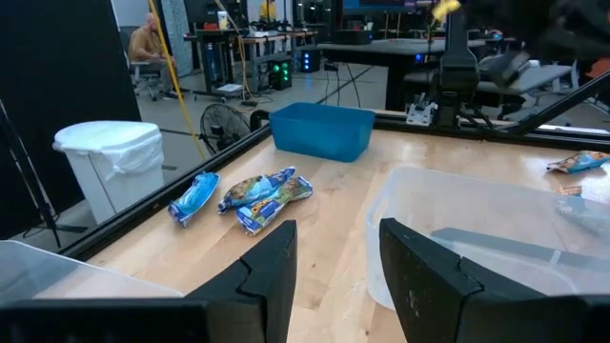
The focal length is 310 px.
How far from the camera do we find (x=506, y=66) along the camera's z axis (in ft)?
1.384

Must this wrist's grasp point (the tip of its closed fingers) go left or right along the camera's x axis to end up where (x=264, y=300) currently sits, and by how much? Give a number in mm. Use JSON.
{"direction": "left", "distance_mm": 19}

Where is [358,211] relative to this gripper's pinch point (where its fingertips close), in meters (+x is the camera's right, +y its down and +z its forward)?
(0.059, 0.032, 0.309)

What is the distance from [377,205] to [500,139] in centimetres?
50.7

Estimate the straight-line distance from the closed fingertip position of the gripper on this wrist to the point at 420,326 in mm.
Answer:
42

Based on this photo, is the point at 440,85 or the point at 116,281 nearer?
the point at 116,281

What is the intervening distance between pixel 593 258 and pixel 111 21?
2529 millimetres

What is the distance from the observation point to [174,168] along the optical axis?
8.351ft

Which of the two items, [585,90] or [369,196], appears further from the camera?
[585,90]

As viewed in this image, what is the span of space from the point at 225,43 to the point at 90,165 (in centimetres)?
323.1

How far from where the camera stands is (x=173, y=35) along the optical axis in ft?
13.879

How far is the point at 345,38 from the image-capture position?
3.924 feet

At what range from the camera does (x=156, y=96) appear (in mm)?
4450

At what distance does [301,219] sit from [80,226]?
2.000 meters

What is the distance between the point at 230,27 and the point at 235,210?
4.044 m

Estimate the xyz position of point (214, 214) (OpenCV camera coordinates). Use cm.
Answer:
(-12.4, 5.4, 41.3)

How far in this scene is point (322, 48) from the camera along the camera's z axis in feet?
4.139

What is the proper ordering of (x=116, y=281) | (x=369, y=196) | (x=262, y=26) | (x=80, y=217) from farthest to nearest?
(x=262, y=26) > (x=80, y=217) > (x=369, y=196) > (x=116, y=281)

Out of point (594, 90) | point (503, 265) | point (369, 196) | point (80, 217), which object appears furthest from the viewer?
point (80, 217)

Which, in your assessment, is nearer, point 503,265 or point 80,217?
point 503,265

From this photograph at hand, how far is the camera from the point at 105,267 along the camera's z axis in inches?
12.74

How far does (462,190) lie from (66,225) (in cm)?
225.4

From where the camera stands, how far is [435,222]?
368 mm

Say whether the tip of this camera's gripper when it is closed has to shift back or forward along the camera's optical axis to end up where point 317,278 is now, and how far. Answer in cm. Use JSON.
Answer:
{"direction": "forward", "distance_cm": 20.1}

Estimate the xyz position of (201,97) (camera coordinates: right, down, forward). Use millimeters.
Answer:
(-1487, -1079, 4321)

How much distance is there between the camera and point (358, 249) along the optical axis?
35.0cm

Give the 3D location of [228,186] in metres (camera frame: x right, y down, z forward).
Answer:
(-0.124, 0.018, 0.485)
